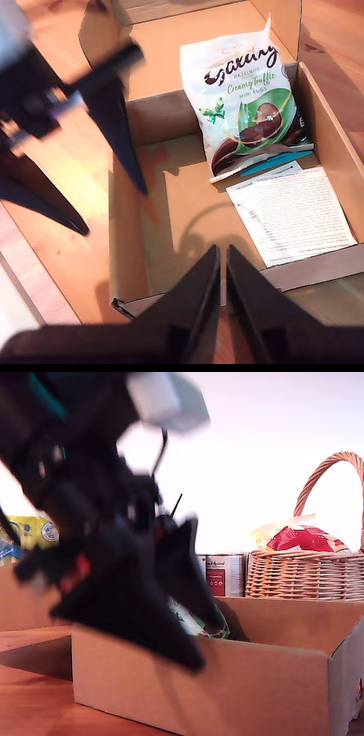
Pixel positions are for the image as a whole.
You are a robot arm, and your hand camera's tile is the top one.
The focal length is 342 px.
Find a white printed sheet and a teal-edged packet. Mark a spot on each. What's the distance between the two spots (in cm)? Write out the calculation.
White printed sheet: at (292, 213), depth ≈ 32.2 cm
Teal-edged packet: at (277, 160), depth ≈ 35.7 cm
Offset across the image ≈ 5.2 cm
Depth offset = 35.7 - 32.2 = 3.5 cm
Straight-line distance = √(offset across the image² + depth offset²) = √(5.2² + 3.5²) = 6.3 cm
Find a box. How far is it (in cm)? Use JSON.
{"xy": [326, 265], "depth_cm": 25.2}
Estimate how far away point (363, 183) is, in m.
0.264
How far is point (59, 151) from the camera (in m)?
0.404
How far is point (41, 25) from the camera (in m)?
0.572
